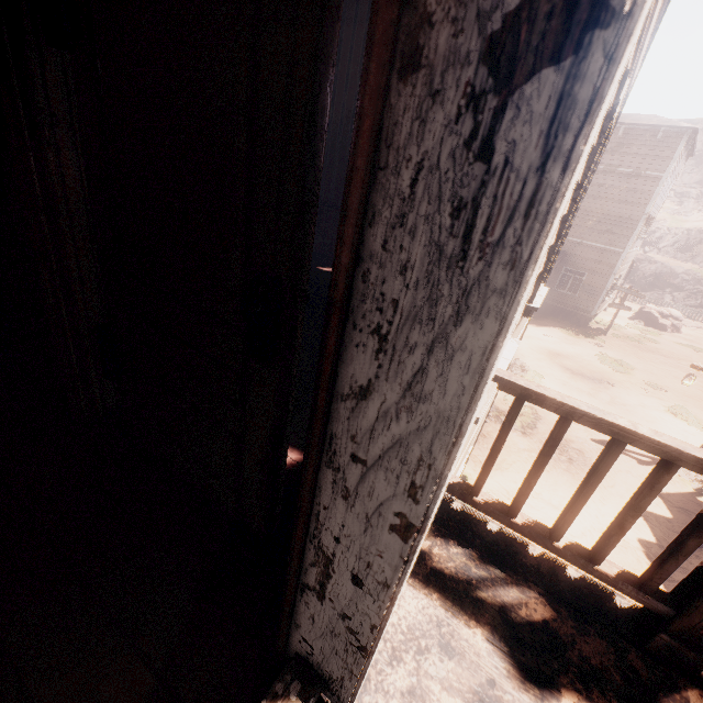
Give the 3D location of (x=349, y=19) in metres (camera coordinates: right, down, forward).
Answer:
(-0.02, -4.97, 5.26)

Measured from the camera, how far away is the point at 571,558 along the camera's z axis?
1.68m

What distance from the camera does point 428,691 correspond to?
4.26 feet

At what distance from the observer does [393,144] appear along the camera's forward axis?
51 cm

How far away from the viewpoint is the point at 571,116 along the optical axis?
40cm

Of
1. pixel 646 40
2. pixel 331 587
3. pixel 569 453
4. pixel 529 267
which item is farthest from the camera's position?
pixel 569 453

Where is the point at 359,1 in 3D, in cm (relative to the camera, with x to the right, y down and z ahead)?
(12, -509, 512)

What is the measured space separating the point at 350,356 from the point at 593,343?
24.3 m

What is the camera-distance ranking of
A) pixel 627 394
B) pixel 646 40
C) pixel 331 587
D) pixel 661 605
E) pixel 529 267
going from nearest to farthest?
pixel 529 267 < pixel 331 587 < pixel 661 605 < pixel 646 40 < pixel 627 394

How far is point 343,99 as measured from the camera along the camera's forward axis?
224 inches

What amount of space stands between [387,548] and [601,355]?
22465 mm

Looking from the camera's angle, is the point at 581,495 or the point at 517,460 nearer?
the point at 581,495

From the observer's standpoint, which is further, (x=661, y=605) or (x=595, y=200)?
(x=595, y=200)

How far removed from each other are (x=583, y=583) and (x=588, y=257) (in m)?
24.8

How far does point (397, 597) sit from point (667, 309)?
34868mm

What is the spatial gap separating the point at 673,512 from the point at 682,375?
1320 centimetres

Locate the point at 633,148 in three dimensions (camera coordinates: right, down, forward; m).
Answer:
(15.28, -10.99, 19.06)

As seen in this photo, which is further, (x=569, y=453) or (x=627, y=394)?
(x=627, y=394)

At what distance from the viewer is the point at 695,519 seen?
4.64 feet

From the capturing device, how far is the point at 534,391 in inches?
60.6

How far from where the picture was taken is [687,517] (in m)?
9.27

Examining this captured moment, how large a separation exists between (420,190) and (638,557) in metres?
10.9

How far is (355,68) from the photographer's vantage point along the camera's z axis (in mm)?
5434
